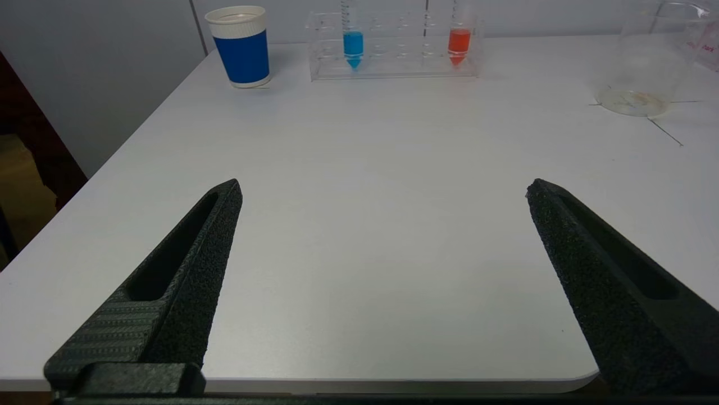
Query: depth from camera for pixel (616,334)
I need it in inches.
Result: 3.0 in
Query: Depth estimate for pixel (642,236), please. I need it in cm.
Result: 27.7 cm
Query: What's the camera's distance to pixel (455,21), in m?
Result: 0.639 m
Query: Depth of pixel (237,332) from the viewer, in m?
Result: 0.232 m
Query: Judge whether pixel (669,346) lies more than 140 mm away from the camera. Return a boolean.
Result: false
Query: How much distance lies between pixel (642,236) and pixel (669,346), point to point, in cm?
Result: 27.0 cm
